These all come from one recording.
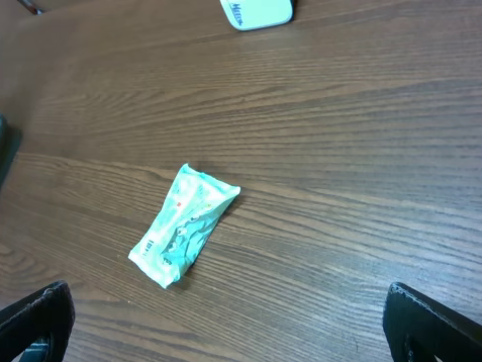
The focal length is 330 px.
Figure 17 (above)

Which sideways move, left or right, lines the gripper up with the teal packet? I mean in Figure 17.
Left.
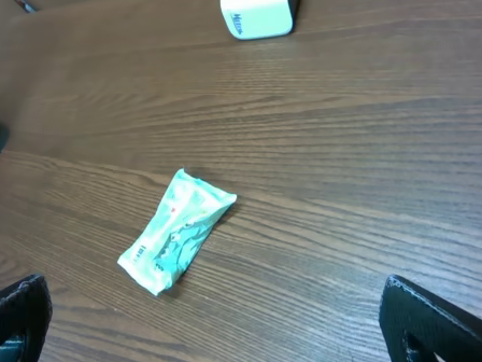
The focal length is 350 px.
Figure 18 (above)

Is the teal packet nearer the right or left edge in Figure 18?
Left.
